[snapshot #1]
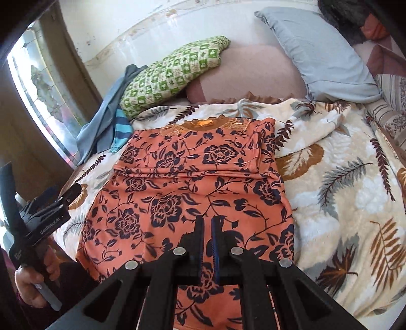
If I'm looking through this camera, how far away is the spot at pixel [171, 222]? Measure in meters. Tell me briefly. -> I'd say 0.266 m.
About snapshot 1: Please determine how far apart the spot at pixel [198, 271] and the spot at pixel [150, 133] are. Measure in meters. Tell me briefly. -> Looks like 0.484 m.
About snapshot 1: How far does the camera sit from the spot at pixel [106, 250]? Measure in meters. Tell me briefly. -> The depth is 0.264 m.
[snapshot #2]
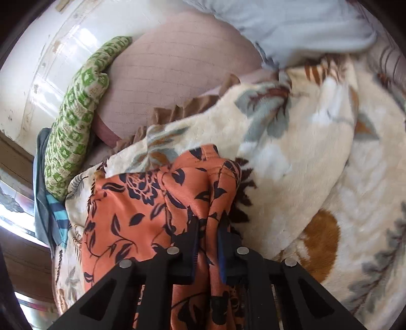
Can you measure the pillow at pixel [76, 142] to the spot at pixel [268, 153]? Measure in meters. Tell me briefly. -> About 0.488 m, straight-line.
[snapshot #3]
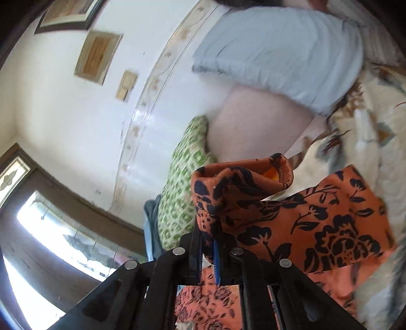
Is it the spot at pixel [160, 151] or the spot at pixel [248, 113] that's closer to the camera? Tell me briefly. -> The nearer one is the spot at pixel [248, 113].
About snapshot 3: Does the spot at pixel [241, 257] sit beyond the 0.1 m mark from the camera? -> No
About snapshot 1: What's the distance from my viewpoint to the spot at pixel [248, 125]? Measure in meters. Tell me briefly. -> I'd say 0.402 m.
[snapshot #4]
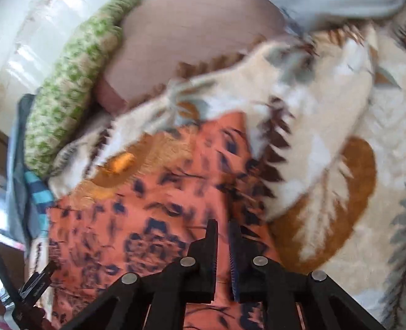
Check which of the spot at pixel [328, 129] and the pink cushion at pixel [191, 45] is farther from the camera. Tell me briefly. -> The pink cushion at pixel [191, 45] sits farther back.
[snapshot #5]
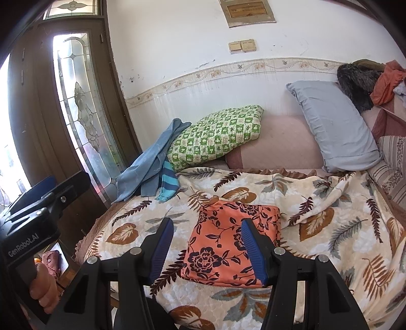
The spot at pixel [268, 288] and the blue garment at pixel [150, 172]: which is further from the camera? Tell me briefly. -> That would be the blue garment at pixel [150, 172].
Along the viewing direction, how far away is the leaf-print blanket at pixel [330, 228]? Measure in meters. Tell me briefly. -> About 0.351 m.
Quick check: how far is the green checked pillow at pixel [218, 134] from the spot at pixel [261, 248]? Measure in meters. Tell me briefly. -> That's roughly 0.710 m.
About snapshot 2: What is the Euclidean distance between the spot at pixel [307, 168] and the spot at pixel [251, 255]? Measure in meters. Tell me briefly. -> Best guess: 0.113 m.
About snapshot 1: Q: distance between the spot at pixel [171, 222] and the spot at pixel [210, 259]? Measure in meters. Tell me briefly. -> My estimate is 0.097 m.
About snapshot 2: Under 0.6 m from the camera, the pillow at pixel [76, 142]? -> Yes
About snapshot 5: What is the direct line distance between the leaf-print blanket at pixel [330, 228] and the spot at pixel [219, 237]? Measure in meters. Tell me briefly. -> I'd say 0.352 m.
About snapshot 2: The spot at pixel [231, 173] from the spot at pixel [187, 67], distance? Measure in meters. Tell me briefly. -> It comes to 0.296 m.
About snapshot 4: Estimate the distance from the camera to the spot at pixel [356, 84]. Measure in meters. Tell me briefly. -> Looks like 0.162 m.
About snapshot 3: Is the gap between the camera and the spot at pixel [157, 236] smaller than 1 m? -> Yes
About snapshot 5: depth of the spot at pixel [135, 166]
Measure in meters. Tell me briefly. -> Depth: 0.749 m.
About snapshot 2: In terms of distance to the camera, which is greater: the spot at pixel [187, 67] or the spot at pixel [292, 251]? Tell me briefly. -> The spot at pixel [187, 67] is more distant.
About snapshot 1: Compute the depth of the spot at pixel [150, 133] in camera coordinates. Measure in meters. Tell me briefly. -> It's roughly 0.473 m from the lens.
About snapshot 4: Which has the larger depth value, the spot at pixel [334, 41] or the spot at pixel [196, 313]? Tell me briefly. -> The spot at pixel [334, 41] sits farther back.
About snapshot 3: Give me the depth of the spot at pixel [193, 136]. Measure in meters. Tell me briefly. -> I'd estimate 0.569 m.
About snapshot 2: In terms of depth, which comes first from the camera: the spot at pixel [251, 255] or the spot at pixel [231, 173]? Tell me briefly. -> I'd say the spot at pixel [251, 255].
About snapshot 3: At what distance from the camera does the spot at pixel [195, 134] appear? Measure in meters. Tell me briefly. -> Around 0.578 m.
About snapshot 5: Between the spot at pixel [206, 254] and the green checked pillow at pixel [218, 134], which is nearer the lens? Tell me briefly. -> The spot at pixel [206, 254], it seems.
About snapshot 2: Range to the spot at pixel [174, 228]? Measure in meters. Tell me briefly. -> Roughly 0.134 m from the viewpoint.
